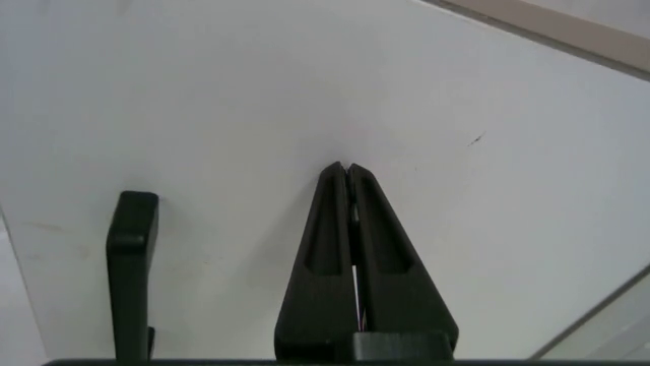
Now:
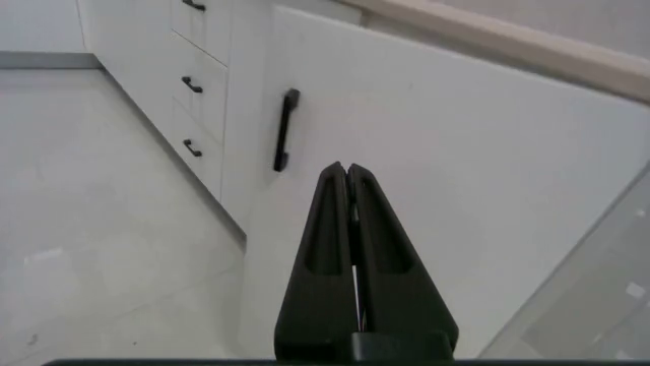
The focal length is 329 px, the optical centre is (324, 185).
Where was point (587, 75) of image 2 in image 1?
out of view
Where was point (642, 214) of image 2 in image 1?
out of view
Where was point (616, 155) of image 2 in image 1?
out of view
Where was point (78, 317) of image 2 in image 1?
out of view
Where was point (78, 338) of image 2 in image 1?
out of view
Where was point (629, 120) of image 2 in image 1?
out of view
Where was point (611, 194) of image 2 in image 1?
out of view
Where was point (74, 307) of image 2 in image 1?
out of view
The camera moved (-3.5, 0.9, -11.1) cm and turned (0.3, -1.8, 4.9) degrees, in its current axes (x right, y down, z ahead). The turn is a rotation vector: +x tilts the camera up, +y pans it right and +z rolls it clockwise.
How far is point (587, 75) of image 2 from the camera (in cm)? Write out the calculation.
Match in image 1: out of view, so can't triangulate
Depth ~ 32.8 cm
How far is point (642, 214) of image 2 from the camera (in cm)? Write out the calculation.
Match in image 1: out of view, so can't triangulate
Depth ~ 32.6 cm
